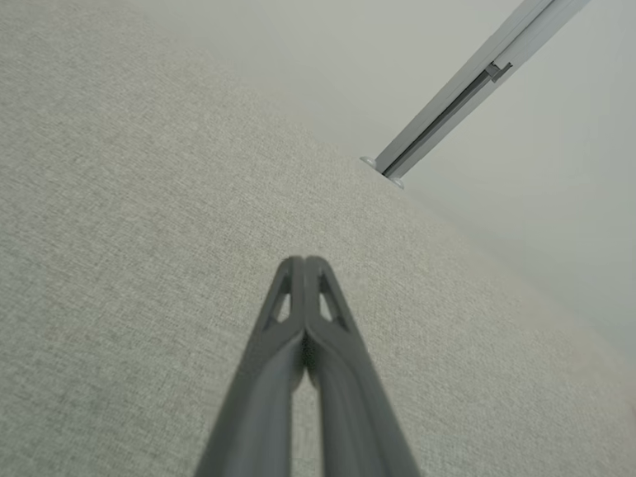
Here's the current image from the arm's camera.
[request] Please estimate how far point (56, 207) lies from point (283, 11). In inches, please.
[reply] 22.1 in
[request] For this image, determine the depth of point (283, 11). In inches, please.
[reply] 25.0 in
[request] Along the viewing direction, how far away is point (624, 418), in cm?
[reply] 40.5 cm
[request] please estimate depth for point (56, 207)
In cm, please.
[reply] 19.7 cm
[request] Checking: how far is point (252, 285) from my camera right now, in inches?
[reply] 9.2 in
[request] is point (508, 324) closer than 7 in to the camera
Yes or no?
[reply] no
